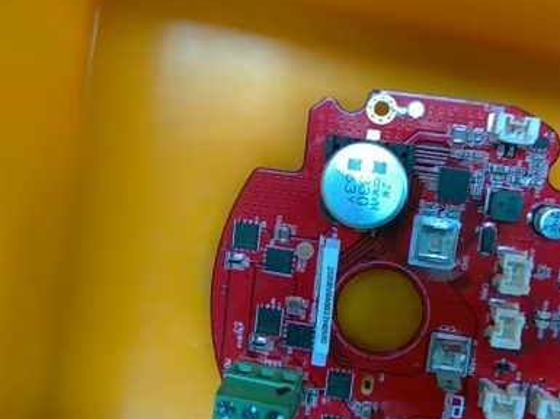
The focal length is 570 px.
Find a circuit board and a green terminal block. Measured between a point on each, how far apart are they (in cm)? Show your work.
Circuit board: at (530, 323), depth ≈ 11.9 cm
Green terminal block: at (262, 399), depth ≈ 11.3 cm
Gap across the image ≈ 5.7 cm
Depth gap = 11.9 − 11.3 = 0.6 cm
Distance = √(gap across the image² + depth gap²) = √(5.7² + 0.6²) = 5.7 cm
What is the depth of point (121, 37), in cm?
11.9
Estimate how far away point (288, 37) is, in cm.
12.0
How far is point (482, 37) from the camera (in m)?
0.119
